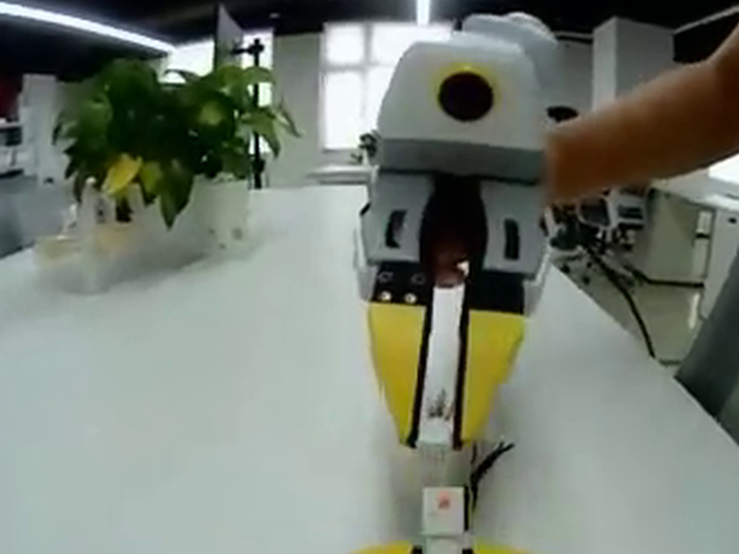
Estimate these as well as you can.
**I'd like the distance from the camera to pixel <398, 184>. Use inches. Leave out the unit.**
8.5

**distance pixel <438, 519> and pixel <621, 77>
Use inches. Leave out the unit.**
219.5

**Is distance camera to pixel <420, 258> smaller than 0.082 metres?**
no

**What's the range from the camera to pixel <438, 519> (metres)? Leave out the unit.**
0.118

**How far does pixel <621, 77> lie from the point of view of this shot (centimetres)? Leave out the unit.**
437.8

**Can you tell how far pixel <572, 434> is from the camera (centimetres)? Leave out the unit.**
23.8

